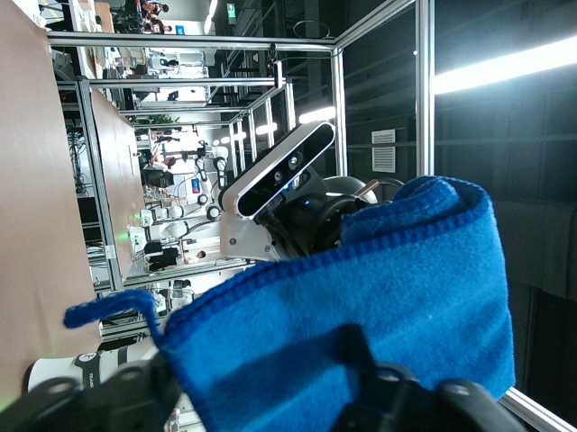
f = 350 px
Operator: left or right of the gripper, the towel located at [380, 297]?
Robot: Hmm, right.
